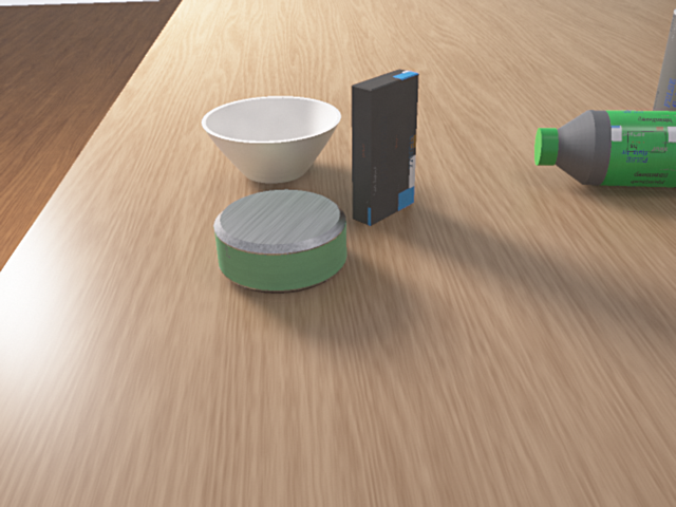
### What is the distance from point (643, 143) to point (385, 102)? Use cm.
20.3

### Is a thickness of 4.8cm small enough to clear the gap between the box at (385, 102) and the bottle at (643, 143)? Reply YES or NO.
YES.

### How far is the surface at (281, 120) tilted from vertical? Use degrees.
32

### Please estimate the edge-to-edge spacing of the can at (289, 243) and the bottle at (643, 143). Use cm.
18.1

